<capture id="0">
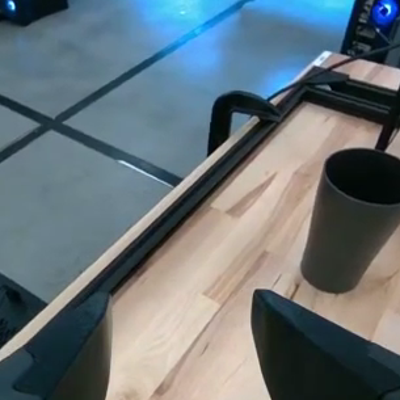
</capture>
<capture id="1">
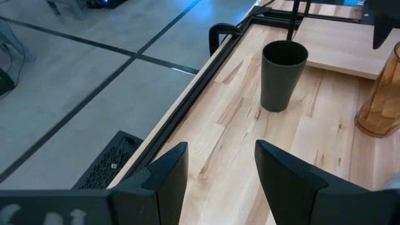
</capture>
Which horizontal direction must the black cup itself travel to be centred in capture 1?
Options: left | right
left
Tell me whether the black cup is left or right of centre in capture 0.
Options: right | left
right
